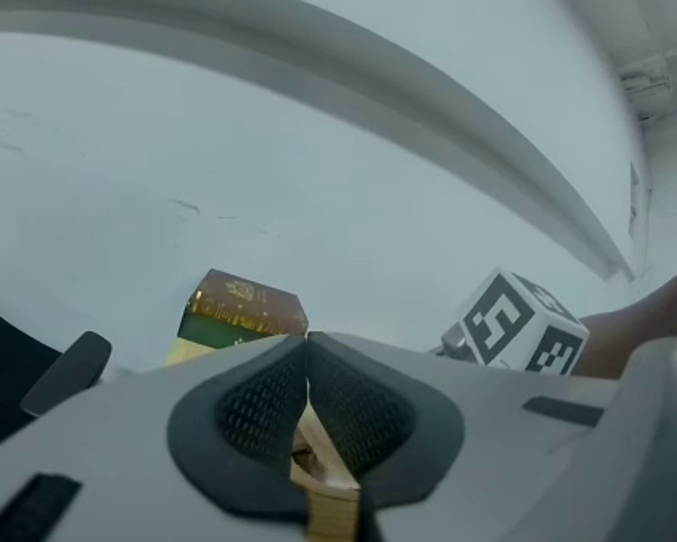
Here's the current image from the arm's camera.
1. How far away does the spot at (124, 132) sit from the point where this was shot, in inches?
14.7
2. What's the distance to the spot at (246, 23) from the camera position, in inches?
15.0
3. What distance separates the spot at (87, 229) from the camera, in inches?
15.6
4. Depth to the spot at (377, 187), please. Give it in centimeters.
63.2
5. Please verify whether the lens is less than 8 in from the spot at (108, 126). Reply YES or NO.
NO
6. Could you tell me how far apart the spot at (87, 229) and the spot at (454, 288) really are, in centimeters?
108.0
